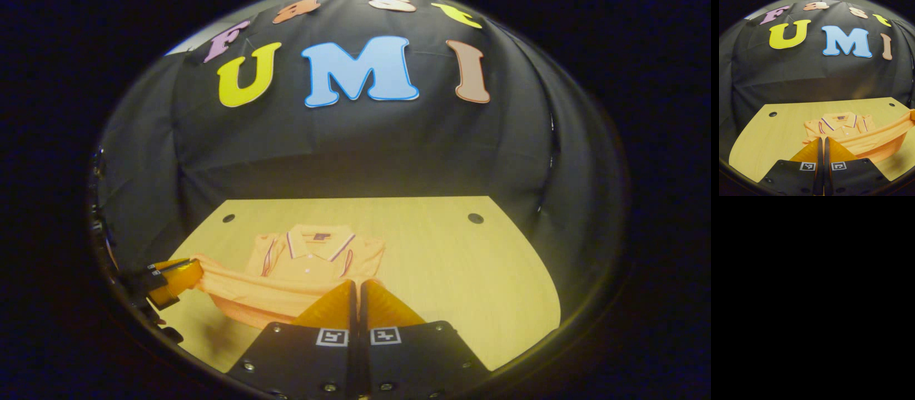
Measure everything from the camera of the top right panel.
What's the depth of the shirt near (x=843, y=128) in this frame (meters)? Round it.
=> 0.36
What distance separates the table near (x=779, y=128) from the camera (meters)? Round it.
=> 0.39
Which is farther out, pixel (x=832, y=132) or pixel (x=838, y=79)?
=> pixel (x=838, y=79)
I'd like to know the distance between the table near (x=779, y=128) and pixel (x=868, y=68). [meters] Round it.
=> 0.74
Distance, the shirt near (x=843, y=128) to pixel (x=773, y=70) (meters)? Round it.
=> 0.62
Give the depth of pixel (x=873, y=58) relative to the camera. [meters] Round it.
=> 0.50
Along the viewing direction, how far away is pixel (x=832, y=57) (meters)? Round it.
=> 0.52
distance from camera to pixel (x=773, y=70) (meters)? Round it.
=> 0.56
